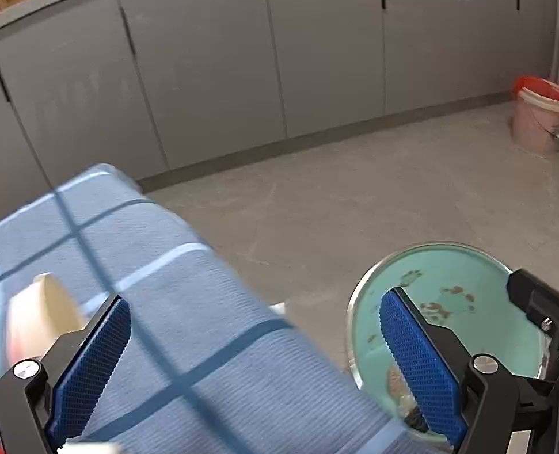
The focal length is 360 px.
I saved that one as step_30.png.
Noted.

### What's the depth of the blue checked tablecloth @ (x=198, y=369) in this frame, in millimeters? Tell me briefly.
Around 207 millimeters.

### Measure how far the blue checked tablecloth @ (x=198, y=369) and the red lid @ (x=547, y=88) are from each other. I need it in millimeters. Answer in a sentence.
I'd say 1553 millimeters.

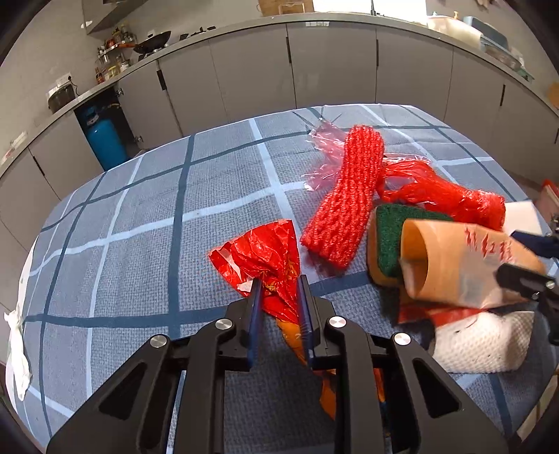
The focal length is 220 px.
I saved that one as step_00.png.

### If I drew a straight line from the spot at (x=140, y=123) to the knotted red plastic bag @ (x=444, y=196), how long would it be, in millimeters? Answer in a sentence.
It comes to 1816 millimeters.

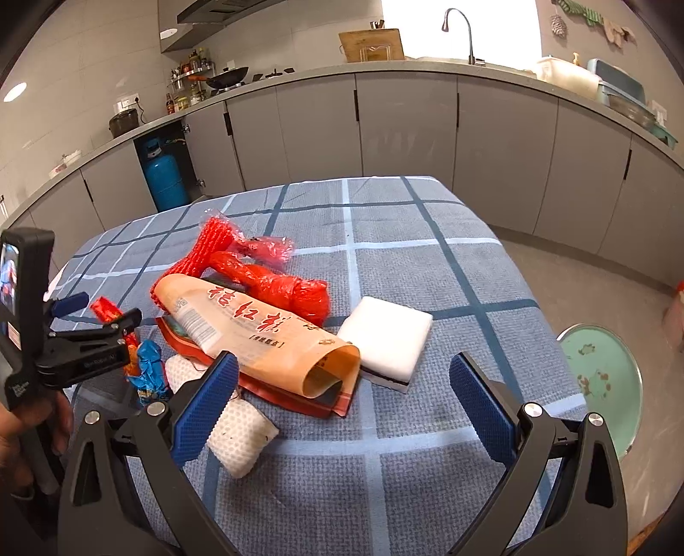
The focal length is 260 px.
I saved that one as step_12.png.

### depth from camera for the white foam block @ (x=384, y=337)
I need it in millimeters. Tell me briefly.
170 millimeters.

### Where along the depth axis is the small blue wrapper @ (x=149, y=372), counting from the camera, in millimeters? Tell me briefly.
Maybe 151 millimeters.

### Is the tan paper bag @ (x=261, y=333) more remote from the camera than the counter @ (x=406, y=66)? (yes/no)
no

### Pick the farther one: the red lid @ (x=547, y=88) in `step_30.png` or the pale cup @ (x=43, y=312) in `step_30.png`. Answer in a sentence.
The red lid is deeper.

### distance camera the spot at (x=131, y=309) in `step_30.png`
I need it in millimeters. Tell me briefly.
Looks like 245 millimeters.

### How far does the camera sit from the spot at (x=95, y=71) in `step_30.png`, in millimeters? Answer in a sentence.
The depth is 870 millimeters.

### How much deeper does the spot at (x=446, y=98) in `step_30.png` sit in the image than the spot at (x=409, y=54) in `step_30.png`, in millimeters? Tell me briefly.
186 millimeters farther.

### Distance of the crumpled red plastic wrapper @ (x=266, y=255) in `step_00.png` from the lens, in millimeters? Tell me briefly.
121 millimeters.

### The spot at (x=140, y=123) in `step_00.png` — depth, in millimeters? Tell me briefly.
1263 millimeters or so.

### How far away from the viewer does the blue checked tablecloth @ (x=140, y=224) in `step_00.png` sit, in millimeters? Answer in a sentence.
It's about 209 millimeters away.

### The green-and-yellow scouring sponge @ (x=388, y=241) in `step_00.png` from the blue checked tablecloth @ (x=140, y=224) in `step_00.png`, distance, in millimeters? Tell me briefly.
Looks like 241 millimeters.

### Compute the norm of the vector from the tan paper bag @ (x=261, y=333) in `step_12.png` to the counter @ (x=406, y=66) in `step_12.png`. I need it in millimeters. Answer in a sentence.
It comes to 1106 millimeters.

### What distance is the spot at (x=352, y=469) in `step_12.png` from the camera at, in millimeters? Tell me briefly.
Looks like 126 millimeters.

